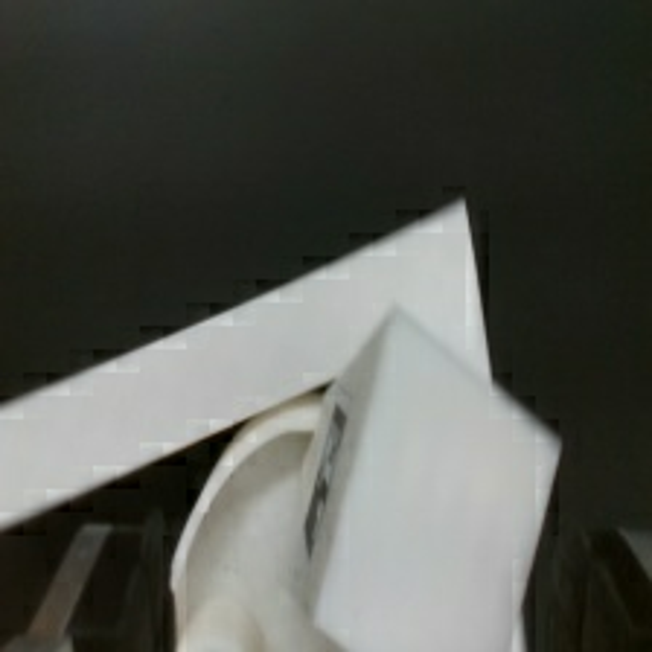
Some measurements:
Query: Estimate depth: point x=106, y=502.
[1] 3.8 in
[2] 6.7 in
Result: [2]
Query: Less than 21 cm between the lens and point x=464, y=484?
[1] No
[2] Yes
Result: [2]
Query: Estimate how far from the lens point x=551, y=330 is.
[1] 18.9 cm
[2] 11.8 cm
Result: [1]
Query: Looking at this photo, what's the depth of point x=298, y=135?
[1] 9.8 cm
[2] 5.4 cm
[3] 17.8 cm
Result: [3]
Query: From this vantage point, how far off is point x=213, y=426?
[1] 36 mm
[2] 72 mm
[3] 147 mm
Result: [3]
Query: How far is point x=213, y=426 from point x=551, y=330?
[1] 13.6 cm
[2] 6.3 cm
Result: [1]
